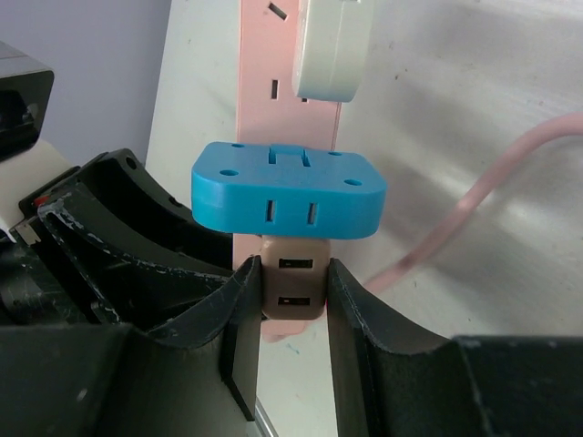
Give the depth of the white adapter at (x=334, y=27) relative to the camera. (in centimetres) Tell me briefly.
10.7 cm or so.

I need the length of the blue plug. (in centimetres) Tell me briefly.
Looks like 6.2 cm.

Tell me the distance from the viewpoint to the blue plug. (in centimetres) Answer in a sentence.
I'd say 11.1 cm.

